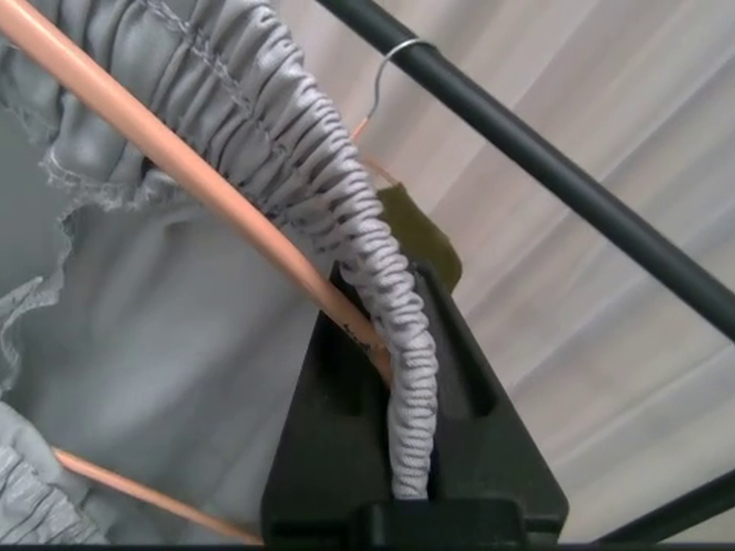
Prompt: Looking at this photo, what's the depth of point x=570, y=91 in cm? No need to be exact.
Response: 90

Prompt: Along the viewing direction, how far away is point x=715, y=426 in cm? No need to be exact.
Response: 103

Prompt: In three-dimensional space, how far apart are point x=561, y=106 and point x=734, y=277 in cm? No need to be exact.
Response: 44

